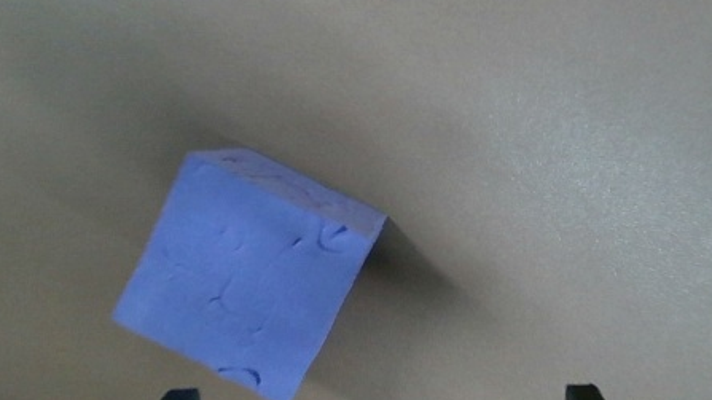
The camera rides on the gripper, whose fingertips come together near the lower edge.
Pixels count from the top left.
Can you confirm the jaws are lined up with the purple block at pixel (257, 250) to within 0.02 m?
no
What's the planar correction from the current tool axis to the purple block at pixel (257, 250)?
Move the gripper 4.1 cm left and 3.2 cm up.
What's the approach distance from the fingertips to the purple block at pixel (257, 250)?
Estimated 2.9 cm.
